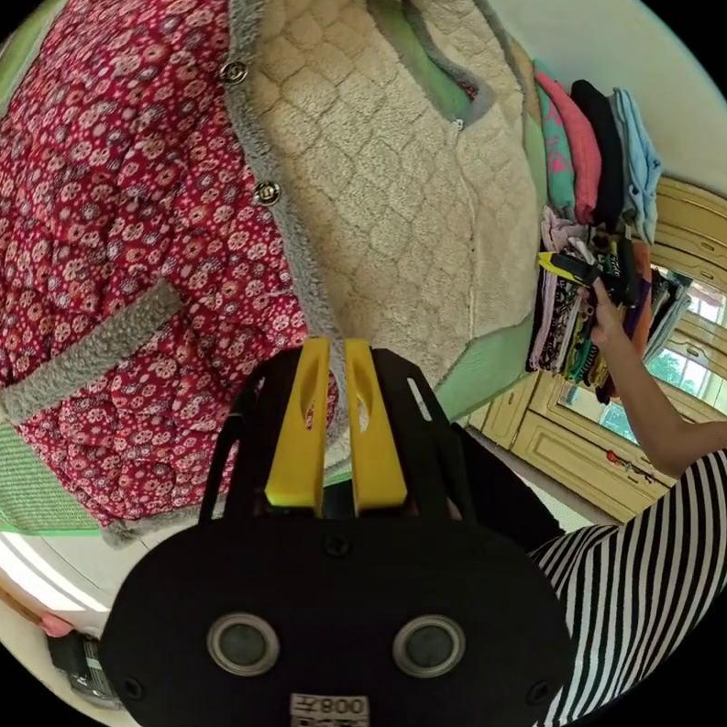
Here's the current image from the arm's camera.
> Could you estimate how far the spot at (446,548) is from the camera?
1.9 in
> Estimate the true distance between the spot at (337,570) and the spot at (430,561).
0.8 in
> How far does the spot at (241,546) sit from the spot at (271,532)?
0.3 in
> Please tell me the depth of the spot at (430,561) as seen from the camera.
1.8 in
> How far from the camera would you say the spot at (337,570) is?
1.7 in
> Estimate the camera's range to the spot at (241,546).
1.8 in
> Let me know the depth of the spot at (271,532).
1.9 in
